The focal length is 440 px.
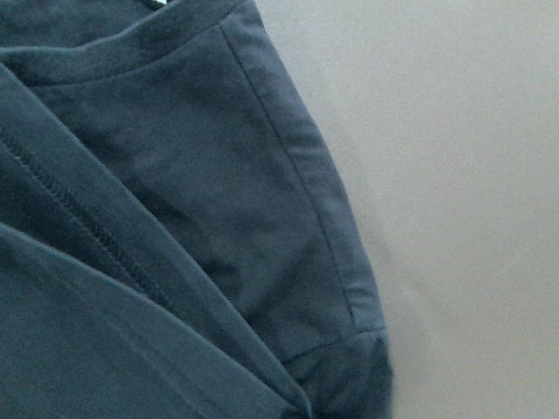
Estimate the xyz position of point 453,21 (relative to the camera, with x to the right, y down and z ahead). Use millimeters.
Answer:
(71, -77, 180)

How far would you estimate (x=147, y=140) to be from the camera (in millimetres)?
168

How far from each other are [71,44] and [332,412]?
0.172 meters

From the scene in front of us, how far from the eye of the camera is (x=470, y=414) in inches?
6.14

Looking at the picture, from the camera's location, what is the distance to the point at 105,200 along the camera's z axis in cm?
16.2

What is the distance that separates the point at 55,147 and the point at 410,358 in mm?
153

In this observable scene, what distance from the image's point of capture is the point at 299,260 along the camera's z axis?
161 mm

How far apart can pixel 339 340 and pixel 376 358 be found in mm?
15

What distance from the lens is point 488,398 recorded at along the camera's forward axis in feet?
0.515

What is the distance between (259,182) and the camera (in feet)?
0.546

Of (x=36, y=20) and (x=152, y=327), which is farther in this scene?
(x=36, y=20)

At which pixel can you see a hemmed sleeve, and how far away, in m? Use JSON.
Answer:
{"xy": [328, 261], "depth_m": 0.161}

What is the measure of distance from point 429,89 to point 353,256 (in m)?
0.075

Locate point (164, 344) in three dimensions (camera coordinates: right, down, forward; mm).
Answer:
(-41, 48, 155)

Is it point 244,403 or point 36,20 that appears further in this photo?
point 36,20

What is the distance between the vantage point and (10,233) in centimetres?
15.9

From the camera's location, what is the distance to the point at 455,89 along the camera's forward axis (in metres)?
0.175
